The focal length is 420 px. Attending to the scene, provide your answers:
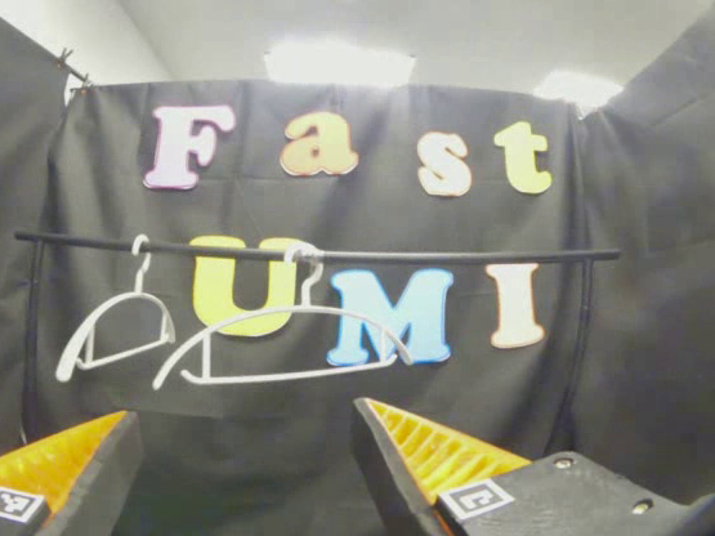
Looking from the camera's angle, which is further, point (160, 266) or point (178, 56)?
point (178, 56)

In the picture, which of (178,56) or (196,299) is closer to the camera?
(196,299)

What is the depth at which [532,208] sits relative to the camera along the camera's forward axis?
131.4cm

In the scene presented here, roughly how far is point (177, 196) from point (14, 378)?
0.868 meters

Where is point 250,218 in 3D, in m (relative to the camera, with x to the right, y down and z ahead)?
(-0.327, -0.171, 1.224)

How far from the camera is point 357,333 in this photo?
1192 mm

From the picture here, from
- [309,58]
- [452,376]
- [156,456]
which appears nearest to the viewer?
[156,456]

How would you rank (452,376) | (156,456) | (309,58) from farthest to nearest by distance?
(309,58) → (452,376) → (156,456)

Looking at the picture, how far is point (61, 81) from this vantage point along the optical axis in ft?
3.976

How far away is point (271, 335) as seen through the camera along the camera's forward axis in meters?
1.136

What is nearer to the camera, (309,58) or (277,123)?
(277,123)

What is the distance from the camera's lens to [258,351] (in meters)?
1.120

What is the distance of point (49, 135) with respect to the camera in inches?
45.53

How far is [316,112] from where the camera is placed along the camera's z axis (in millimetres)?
1329

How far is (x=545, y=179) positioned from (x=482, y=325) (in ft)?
2.026

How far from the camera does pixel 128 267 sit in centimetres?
110.6

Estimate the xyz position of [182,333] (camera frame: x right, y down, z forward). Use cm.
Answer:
(-48.1, 22.4, 108.0)

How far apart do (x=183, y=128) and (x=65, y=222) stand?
0.559 m

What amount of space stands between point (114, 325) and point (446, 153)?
1212mm

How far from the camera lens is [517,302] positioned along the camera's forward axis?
3.931 feet

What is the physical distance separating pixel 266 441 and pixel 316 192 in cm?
85.8

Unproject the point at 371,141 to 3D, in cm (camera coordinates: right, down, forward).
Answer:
(6.1, -47.2, 131.7)

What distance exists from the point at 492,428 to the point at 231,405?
30.53 inches
